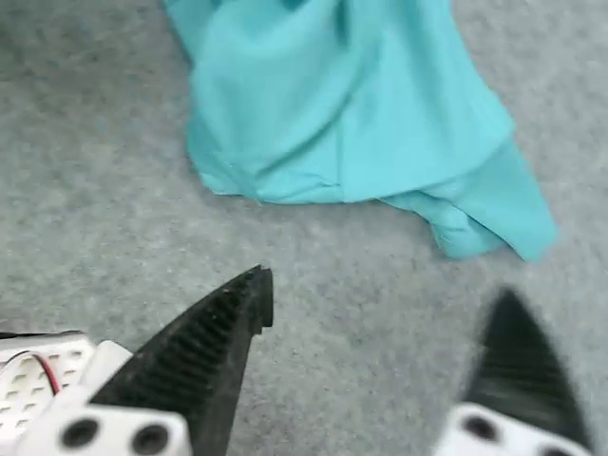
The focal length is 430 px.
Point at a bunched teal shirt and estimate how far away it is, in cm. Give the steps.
Pixel: (351, 104)
Edges: (187, 130), (513, 130)
Apparent span = 513 − 187 = 326 px
True span ≈ 17.4 cm
Distance from the camera = focal length × true span / apparent span = 430 × 17.4 / 326 = 23.0 cm
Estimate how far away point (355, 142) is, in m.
0.226
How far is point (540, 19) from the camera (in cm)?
24.8
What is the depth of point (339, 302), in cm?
24.8
